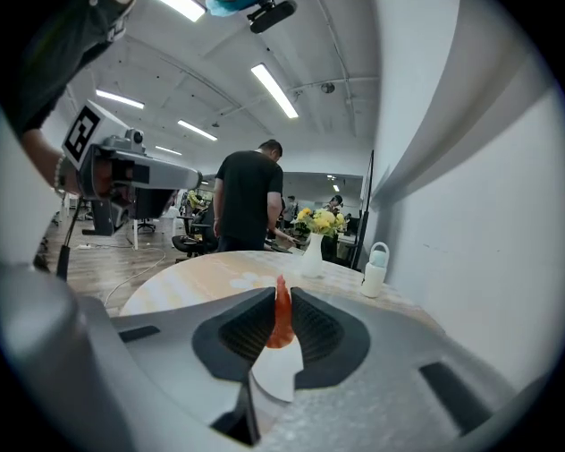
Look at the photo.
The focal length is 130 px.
| est. distance the spot at pixel (364, 110) to the black shirt at (248, 198) (feet) | 9 |
| the spot at pixel (342, 138) depth (from camera) (feet) | 9 |
| the black shirt at (248, 198) depth (from camera) (feet) | 3 |
| the spot at pixel (402, 197) depth estimate (feet) | 3 |
| extra depth of the spot at pixel (371, 108) over the white bottle at (375, 269) (feet) | 4 |
| the spot at pixel (373, 123) z distance from camera (feet) | 7 |
| farther of the small red shrimp at (282, 318) and the spot at pixel (364, 110) | spot at pixel (364, 110) |
| line length the small red shrimp at (282, 318) to the spot at pixel (291, 186) (feet) | 18 |
